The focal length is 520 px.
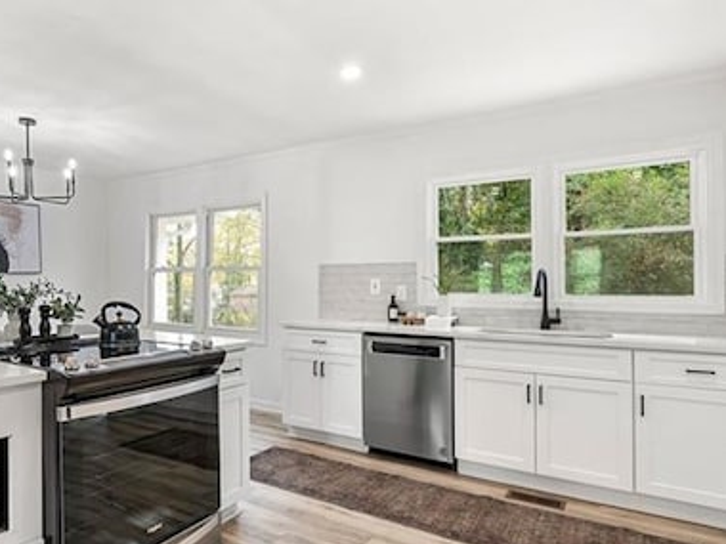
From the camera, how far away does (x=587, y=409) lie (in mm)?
3305

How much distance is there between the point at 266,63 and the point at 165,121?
1.42m

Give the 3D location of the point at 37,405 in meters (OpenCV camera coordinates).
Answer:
(-1.16, 0.48, 1.67)

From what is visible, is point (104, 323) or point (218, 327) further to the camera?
point (218, 327)

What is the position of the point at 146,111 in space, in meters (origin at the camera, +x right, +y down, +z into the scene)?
(-1.66, -1.22, 3.75)

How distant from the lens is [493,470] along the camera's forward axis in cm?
357

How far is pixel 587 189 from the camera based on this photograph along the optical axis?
3.97 metres

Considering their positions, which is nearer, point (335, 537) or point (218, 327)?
point (335, 537)

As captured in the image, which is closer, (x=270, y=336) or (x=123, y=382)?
(x=123, y=382)

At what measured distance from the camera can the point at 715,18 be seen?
2853 mm

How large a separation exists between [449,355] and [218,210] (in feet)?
10.2

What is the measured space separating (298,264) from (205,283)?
1.30m

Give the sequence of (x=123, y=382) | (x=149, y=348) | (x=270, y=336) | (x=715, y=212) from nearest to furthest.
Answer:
(x=123, y=382) → (x=149, y=348) → (x=715, y=212) → (x=270, y=336)

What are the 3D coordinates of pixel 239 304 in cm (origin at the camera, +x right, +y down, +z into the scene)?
(-135, 35, 542)

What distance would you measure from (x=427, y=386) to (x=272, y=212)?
2.41 metres

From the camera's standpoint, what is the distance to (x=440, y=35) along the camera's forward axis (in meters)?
2.81

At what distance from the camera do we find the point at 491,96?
3768 mm

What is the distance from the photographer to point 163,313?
602cm

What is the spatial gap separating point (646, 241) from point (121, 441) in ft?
11.5

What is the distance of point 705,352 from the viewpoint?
9.94 feet

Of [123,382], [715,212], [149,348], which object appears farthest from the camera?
[715,212]

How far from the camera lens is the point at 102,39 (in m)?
2.56

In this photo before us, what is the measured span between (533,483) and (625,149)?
2.28 metres
